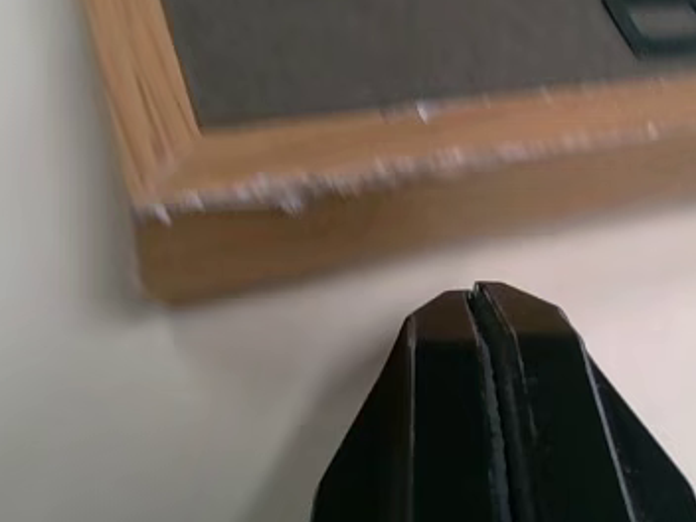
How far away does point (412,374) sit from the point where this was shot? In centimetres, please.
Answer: 7.0 cm.
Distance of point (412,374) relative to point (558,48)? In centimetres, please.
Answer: 6.6 cm.
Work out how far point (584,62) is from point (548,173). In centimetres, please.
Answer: 2.1 cm.
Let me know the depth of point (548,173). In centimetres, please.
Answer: 10.6 cm.
